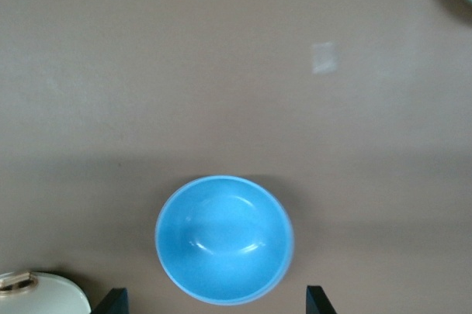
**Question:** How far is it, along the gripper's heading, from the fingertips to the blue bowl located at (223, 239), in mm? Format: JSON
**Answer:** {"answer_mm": 182}

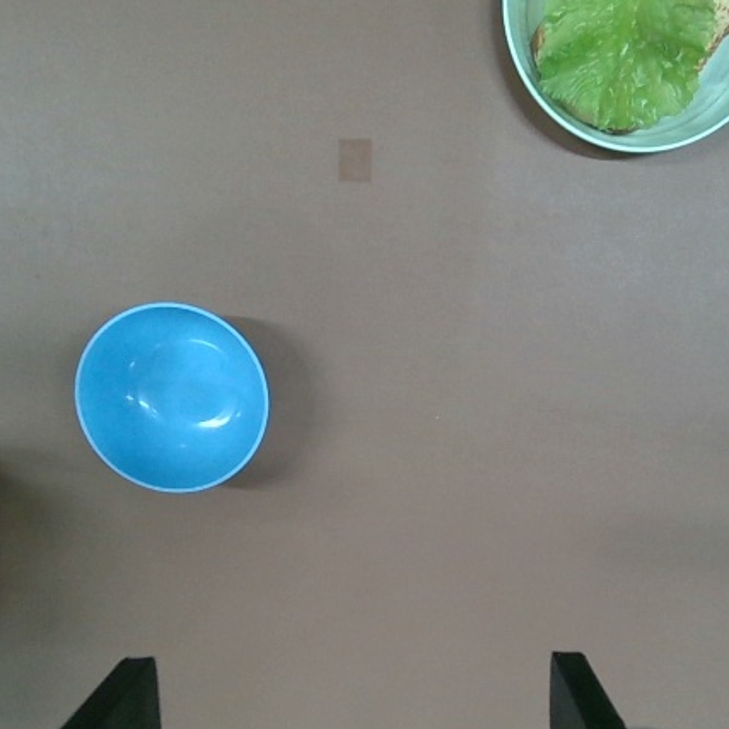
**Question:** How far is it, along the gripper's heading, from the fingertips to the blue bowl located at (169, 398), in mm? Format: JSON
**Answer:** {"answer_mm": 348}

